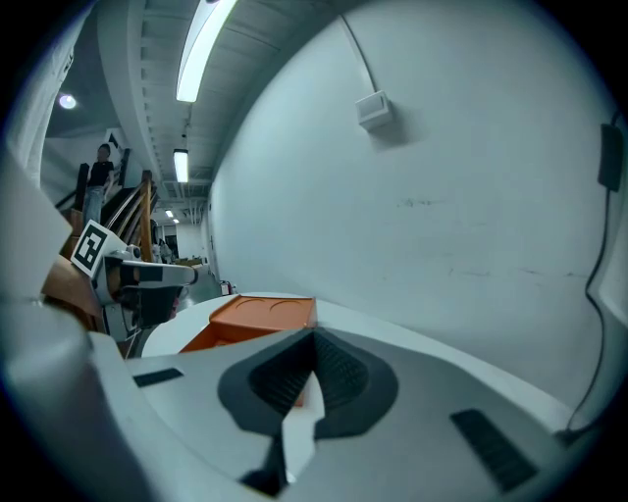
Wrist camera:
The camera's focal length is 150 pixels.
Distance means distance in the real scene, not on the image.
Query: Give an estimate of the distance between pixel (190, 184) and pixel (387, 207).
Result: 13.2 feet
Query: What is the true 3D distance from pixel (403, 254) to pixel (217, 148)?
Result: 10.3 feet
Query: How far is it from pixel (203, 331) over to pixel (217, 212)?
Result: 7.9 feet
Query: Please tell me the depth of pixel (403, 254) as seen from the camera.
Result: 1.1 feet
